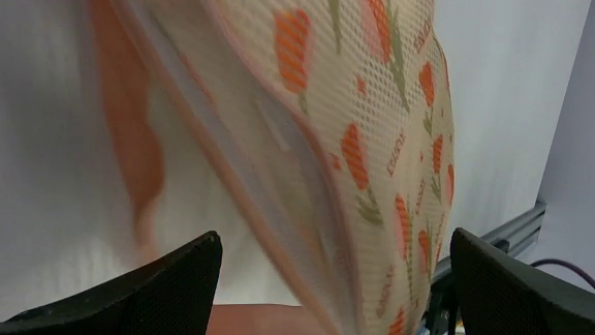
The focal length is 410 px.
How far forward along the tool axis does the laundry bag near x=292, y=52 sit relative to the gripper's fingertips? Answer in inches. Still 0.9 inches.
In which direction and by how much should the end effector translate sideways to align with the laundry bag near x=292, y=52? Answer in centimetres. My estimate is 1.1 centimetres to the left.
